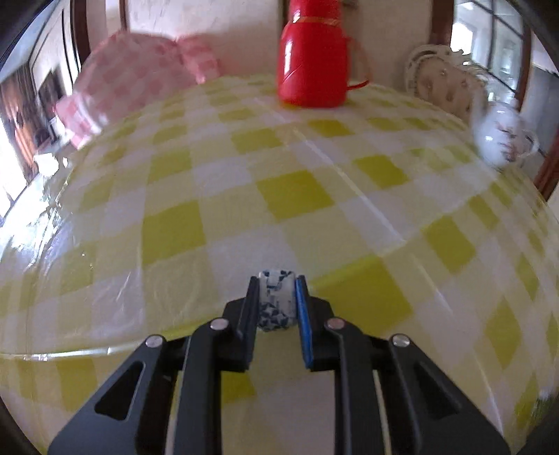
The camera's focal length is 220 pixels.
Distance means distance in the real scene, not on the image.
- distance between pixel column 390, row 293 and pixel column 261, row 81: 61 cm.
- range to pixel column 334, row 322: 8 cm.
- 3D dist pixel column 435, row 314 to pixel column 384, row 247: 7 cm.
